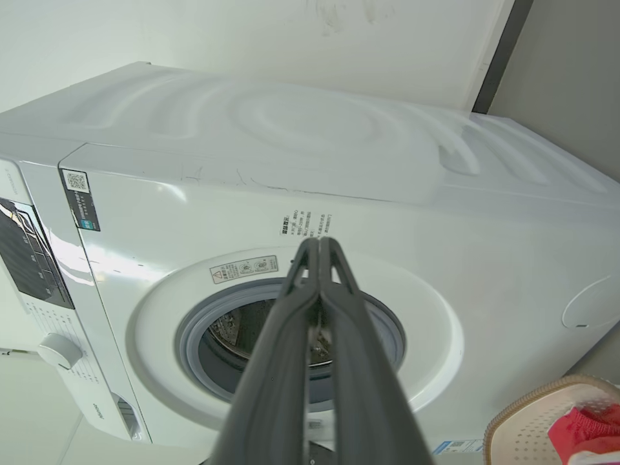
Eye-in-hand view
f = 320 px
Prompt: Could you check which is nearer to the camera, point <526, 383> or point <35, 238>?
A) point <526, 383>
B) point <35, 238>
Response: B

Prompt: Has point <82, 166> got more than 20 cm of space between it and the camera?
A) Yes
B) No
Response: A

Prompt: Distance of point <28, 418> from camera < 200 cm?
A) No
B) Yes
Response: B

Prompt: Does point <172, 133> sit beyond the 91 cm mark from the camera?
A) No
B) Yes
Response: A

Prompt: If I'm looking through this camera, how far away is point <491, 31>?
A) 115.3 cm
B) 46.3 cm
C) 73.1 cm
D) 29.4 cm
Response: C

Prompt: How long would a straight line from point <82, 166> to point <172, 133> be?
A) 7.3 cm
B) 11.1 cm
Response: B

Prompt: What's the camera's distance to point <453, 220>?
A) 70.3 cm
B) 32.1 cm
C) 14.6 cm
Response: B

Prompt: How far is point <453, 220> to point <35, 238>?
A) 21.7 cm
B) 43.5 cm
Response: B

